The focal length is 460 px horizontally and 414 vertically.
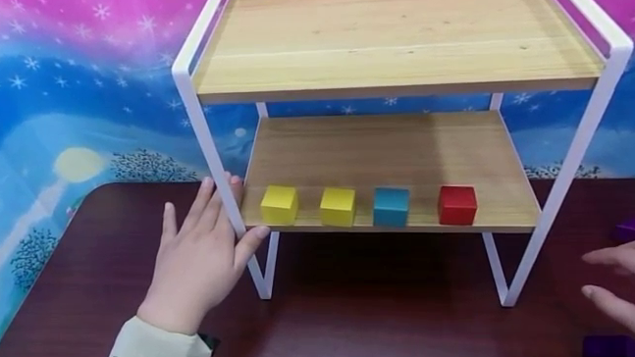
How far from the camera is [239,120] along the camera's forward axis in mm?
634

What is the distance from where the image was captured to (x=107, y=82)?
21.95 inches

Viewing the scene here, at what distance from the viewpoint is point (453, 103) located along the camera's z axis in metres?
0.575

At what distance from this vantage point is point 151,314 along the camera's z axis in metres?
0.368

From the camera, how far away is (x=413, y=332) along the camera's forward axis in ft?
1.737

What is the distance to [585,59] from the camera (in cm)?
33.3

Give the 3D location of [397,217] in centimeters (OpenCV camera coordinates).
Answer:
(7.3, 4.0, 43.1)

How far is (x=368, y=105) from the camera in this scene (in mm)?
592

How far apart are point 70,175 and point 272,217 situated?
1.400ft

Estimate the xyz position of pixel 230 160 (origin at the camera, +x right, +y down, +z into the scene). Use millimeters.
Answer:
(-125, -29, 658)

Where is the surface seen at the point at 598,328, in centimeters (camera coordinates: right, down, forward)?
(30.2, 18.1, 52.1)

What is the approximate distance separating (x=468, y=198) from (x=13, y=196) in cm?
55.0

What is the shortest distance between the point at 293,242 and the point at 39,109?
408 mm

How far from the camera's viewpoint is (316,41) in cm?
38.0

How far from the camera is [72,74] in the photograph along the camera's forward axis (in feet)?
1.864

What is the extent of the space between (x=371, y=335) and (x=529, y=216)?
223mm

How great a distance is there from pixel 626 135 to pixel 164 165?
0.653 metres
